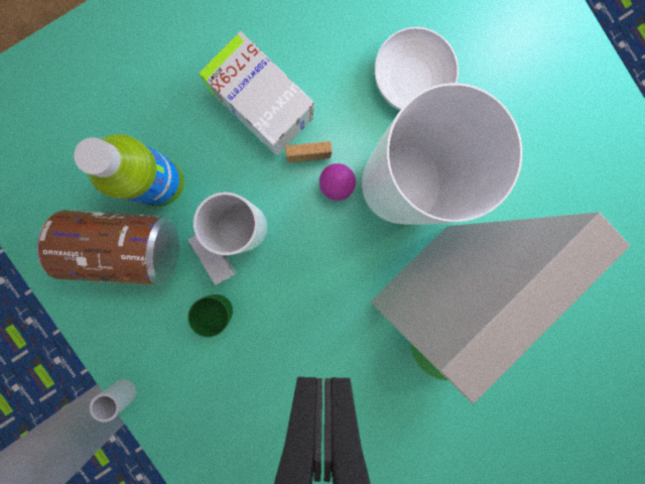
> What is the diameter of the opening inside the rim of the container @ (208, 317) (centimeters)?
4.2
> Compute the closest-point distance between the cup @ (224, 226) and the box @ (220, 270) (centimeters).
0.6
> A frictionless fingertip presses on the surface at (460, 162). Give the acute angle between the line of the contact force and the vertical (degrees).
87
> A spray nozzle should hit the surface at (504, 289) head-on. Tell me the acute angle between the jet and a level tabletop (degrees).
0
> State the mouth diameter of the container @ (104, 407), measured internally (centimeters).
2.5
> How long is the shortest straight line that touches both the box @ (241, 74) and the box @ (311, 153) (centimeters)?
0.5
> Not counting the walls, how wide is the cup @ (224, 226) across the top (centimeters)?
5.5
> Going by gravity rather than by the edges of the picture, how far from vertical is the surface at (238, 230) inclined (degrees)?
90
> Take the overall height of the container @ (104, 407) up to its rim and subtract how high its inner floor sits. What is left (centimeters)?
3.4
